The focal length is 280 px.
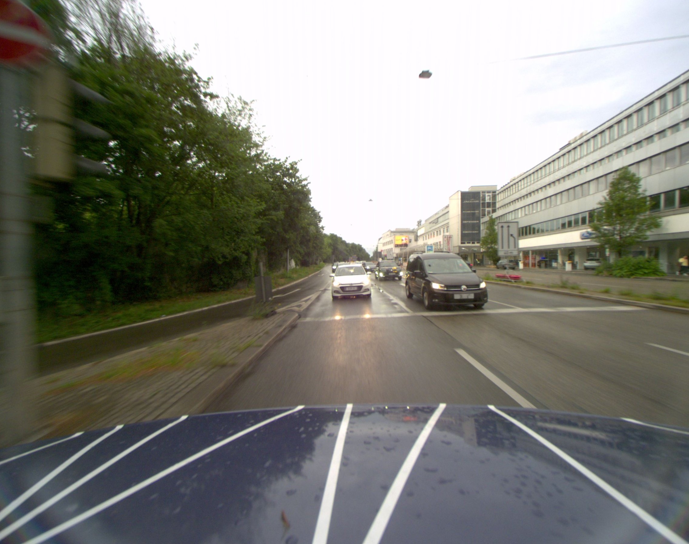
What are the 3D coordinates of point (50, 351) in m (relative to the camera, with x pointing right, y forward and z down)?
(-7.46, 7.20, 2.00)

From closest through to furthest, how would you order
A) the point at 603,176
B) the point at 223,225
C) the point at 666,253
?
the point at 223,225 < the point at 666,253 < the point at 603,176

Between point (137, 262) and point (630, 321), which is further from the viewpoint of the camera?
point (137, 262)

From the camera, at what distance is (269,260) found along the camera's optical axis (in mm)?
32435

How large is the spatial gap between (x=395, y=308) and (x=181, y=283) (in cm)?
1362

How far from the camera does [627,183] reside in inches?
920

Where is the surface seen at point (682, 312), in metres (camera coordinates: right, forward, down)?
(8.58, 6.81, 1.02)

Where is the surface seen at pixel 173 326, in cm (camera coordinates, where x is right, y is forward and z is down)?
(-568, 932, 180)

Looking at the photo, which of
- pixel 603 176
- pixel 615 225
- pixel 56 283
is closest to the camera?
pixel 56 283

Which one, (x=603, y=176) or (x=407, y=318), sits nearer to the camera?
(x=407, y=318)

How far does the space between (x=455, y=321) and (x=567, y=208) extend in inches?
1559

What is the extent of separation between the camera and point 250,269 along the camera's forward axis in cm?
1834

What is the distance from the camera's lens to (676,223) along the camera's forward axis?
21.9 m

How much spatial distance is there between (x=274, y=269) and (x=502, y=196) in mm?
59476

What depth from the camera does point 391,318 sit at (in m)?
7.83

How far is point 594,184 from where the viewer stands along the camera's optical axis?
31.6 meters

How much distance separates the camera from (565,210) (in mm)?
35796

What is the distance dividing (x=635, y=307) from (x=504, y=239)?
8600mm

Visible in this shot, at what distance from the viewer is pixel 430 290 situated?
8.88 meters

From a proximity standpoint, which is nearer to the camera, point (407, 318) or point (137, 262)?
point (407, 318)

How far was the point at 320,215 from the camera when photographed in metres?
54.2

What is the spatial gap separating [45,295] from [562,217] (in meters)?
48.7

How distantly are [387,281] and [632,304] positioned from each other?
14339 mm
